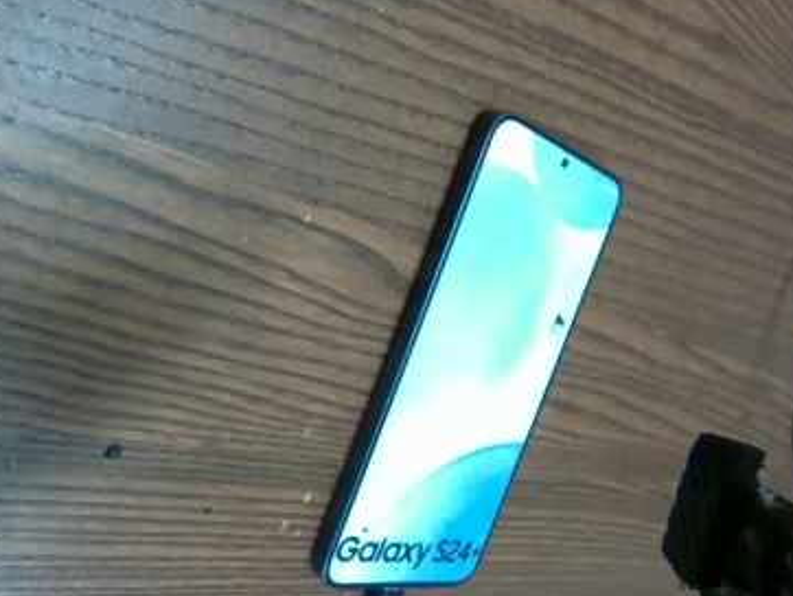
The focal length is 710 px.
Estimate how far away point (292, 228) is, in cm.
19.0
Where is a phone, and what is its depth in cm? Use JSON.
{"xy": [526, 218], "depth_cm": 22.8}
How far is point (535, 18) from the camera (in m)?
0.220
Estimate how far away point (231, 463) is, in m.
0.198
